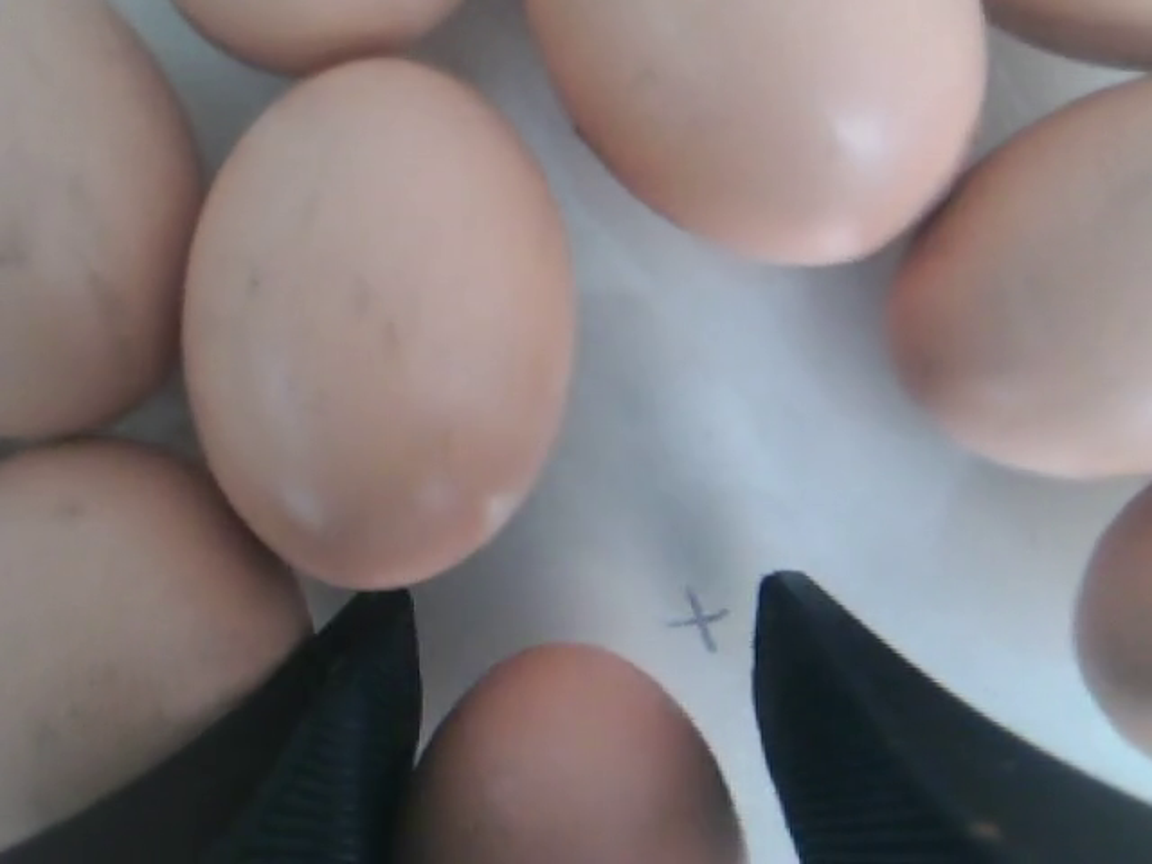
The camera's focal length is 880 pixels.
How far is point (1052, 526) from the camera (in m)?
0.13
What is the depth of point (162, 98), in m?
0.09
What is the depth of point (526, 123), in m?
0.12
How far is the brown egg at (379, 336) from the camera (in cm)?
9.0
